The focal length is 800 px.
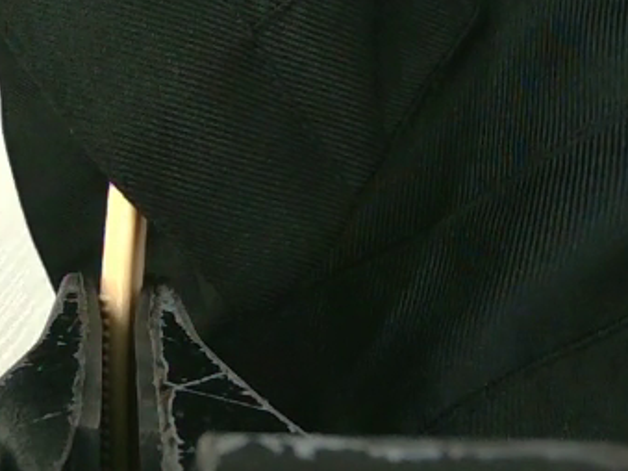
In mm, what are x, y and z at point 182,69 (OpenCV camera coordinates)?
(-20, -26, 121)

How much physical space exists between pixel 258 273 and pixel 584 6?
10.9 centimetres

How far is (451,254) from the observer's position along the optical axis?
0.662 ft

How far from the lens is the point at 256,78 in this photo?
12.8 centimetres

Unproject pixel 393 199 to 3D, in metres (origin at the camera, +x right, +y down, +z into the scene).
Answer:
(0.017, -0.008, 0.189)

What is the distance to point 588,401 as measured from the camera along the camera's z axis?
20.7cm

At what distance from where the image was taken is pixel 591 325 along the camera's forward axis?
0.207m

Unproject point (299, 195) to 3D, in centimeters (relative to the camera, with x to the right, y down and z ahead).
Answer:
(-0.3, -0.7, 13.7)

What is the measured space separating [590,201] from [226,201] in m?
0.100

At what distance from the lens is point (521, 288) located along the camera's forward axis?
0.654ft

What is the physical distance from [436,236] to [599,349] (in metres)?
0.046

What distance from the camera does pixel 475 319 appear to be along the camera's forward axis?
0.664 ft

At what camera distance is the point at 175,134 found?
0.403 feet

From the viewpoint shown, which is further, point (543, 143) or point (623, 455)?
point (543, 143)

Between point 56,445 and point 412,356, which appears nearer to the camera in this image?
point 56,445

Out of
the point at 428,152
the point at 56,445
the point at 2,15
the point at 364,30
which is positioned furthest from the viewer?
the point at 428,152

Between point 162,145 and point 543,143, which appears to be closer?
point 162,145

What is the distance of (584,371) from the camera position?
0.208 m

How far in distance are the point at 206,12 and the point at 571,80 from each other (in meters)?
0.105

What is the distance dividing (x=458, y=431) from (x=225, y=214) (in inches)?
3.95

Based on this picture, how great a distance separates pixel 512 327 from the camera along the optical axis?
0.662 ft

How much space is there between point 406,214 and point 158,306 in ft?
0.288

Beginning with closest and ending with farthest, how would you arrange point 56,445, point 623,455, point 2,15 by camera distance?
point 623,455
point 56,445
point 2,15
